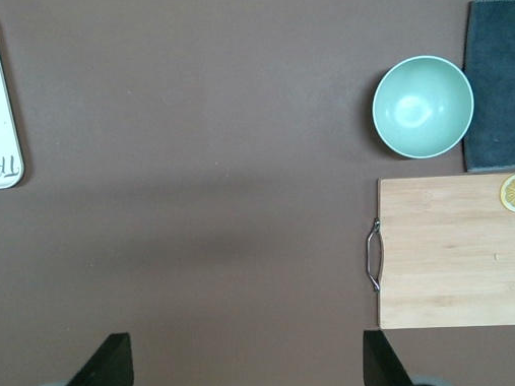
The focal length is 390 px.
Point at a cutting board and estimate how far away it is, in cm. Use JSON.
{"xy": [460, 254], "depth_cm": 58.7}
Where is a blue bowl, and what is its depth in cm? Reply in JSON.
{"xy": [422, 107], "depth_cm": 55.7}
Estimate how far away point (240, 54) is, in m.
0.558
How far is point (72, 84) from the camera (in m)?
0.569
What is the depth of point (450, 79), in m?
0.525
